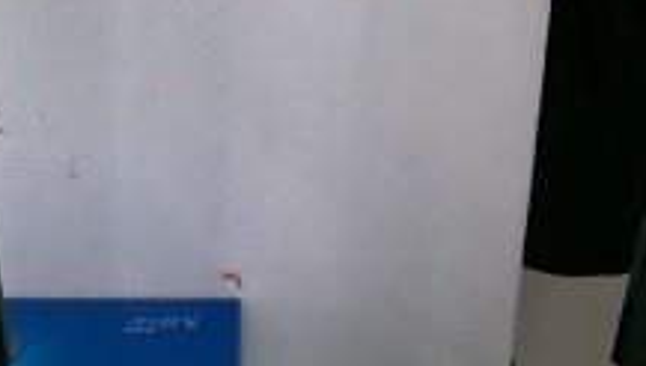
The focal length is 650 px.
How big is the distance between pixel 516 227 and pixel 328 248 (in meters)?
0.094

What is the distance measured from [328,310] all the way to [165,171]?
0.109 metres

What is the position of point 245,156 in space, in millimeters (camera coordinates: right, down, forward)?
(-37, -13, 308)

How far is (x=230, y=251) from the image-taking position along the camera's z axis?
0.317 m

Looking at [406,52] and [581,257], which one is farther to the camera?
[581,257]

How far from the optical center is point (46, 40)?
28.4cm

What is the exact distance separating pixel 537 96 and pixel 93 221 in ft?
0.722

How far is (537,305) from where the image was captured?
43.43 inches

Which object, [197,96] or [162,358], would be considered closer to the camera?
[162,358]

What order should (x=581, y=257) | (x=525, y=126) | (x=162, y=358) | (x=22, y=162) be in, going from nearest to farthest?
1. (x=162, y=358)
2. (x=22, y=162)
3. (x=525, y=126)
4. (x=581, y=257)

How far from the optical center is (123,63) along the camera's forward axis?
0.291 m

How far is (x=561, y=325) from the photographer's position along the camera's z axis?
1130mm

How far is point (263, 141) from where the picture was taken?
1.009ft

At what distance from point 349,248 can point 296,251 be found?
0.088 feet

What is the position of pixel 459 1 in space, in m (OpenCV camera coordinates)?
(0.061, -0.082, 0.306)

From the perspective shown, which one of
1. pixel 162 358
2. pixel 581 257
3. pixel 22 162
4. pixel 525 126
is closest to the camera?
pixel 162 358

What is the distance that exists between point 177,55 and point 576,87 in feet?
0.769

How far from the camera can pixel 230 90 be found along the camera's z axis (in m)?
0.300

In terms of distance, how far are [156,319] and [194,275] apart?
0.034 m

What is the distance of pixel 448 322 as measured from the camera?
34.1cm

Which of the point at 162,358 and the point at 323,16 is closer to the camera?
the point at 162,358

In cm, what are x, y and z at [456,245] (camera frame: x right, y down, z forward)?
(6.6, 3.2, 33.2)

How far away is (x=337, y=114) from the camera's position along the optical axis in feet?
1.015
